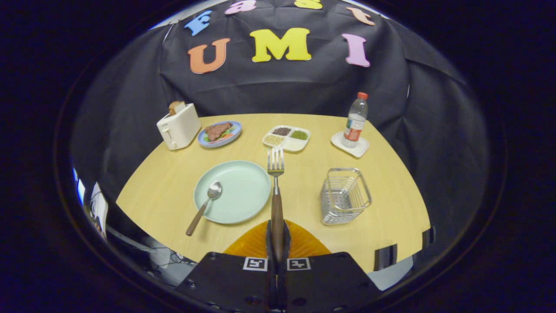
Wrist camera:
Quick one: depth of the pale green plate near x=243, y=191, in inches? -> 13.5 inches
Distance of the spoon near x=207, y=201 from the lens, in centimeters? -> 29.5 centimeters
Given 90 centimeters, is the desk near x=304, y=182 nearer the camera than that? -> Yes
